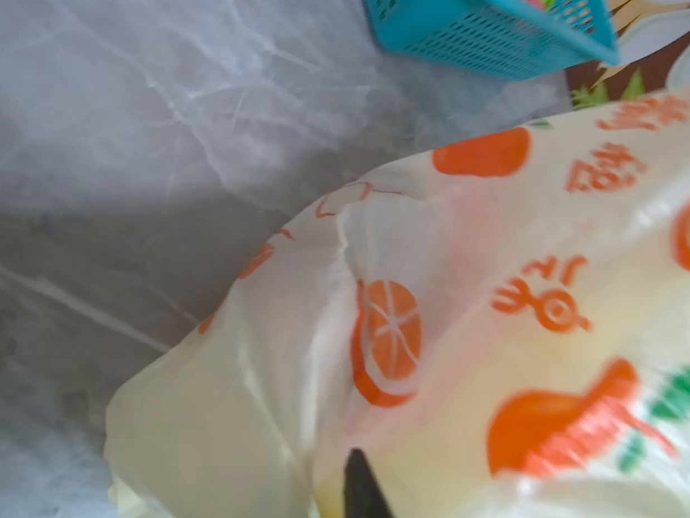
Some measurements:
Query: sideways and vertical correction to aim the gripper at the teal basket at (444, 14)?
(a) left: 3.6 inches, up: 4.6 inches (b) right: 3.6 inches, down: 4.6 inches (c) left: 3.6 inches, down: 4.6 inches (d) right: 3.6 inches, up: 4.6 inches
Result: d
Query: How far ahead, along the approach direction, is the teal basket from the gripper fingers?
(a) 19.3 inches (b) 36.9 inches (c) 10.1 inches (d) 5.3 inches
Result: c
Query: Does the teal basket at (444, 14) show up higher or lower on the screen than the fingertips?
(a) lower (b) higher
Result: b
